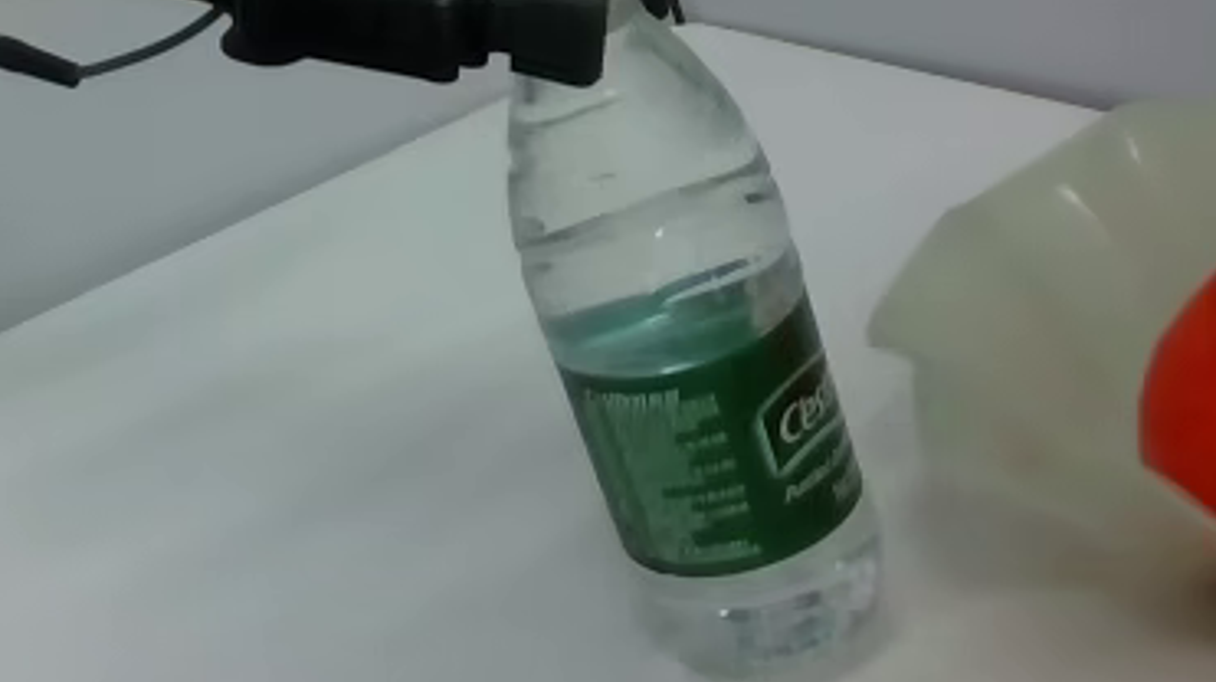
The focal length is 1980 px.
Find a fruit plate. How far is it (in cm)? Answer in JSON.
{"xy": [1030, 309], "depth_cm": 51.0}
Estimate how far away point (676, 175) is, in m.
0.423
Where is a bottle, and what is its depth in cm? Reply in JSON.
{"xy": [660, 257], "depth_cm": 42.3}
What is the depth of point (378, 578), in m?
0.573
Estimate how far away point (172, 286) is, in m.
0.859
